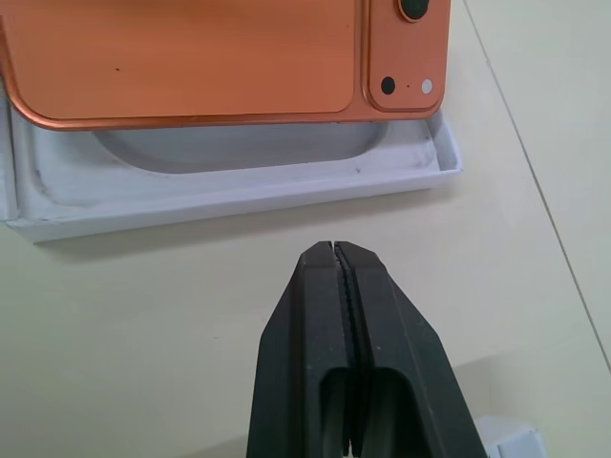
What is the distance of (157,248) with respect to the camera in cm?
14.6

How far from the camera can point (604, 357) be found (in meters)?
0.206

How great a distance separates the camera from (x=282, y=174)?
6.73 inches

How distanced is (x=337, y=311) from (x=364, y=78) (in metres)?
0.117

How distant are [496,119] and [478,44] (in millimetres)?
59

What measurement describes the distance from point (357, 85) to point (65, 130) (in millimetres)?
107

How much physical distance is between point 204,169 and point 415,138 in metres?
0.114

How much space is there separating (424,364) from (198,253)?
108 mm

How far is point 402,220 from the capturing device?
0.186 metres

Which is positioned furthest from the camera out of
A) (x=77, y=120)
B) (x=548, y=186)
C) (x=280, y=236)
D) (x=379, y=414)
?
(x=548, y=186)

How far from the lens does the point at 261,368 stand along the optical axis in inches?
2.52

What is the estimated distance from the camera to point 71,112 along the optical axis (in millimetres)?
111

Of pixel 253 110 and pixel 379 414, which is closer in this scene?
pixel 379 414

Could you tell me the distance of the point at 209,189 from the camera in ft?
0.519

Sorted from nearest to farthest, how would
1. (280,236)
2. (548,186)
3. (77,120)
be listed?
1. (77,120)
2. (280,236)
3. (548,186)

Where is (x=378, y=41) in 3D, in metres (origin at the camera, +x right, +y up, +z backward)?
(0.032, 0.076, -0.152)

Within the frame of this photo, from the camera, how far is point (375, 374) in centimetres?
5.8

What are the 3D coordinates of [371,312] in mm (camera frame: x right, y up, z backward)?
(13, -15, -67)

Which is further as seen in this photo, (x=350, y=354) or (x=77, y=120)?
(x=77, y=120)

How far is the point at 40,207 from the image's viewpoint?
136 mm

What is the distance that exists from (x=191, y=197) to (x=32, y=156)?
60mm

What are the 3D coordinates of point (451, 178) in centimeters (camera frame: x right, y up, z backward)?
(7.9, 2.6, -19.7)

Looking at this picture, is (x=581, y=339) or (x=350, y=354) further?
(x=581, y=339)
